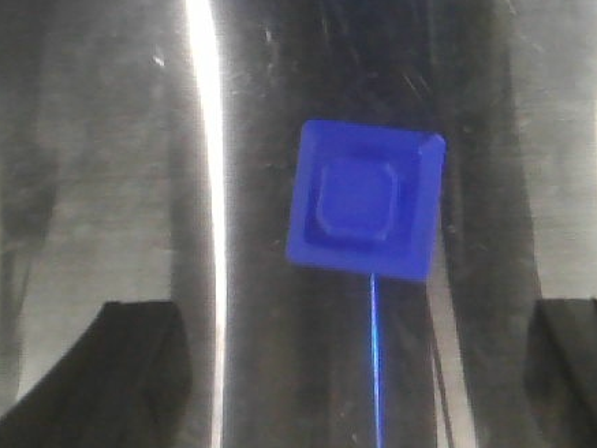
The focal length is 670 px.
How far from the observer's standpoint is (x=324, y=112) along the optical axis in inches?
10.89

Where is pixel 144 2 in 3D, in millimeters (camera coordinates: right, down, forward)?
(-67, -97, 292)

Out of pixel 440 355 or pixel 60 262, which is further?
pixel 60 262

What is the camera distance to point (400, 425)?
0.27 meters

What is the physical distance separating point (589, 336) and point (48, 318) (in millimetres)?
250

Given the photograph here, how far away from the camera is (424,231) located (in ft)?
0.67

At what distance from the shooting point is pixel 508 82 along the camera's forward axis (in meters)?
0.26

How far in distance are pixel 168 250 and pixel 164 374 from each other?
7.38 inches

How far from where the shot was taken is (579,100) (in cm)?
25.8

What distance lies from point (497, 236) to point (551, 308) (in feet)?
0.55

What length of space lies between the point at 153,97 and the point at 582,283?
19.2cm

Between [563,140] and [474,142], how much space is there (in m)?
0.04

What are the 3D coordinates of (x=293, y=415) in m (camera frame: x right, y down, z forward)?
(-0.002, 0.077, 0.280)

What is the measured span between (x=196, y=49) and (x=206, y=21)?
1.3 centimetres

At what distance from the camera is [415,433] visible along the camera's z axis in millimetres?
272

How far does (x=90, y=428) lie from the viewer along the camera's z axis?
8.7 centimetres

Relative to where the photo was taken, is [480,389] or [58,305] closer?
[480,389]

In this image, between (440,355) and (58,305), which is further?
(58,305)

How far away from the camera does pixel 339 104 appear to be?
276 mm

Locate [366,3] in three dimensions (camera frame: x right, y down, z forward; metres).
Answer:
(0.028, -0.092, 0.275)

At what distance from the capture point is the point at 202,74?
0.29 metres
